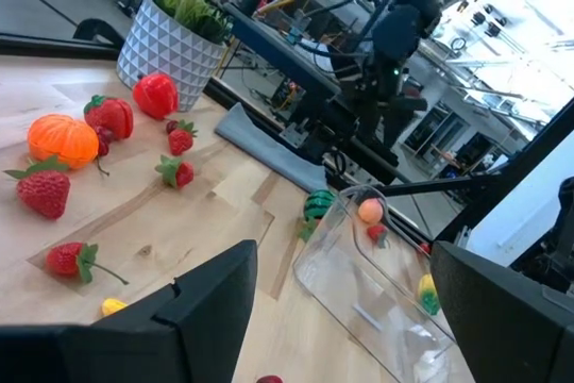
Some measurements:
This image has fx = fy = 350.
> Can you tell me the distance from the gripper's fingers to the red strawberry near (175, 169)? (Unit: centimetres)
26.6 centimetres from the fingertips.
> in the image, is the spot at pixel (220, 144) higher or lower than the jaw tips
In the image, the spot at pixel (220, 144) appears higher than the jaw tips.
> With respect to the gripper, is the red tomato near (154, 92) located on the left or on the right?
I'd say left.
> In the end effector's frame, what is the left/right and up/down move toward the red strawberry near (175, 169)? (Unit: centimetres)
Move the gripper 14.4 centimetres left and 3.4 centimetres down.
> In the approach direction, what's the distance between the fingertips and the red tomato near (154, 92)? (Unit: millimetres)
324 millimetres ahead.
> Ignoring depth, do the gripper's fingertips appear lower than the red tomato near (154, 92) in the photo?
Yes.
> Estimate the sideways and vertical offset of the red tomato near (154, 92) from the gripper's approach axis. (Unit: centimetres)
Aligning the claw with the red tomato near (154, 92) in the tool frame takes 20.0 centimetres left and 3.2 centimetres up.
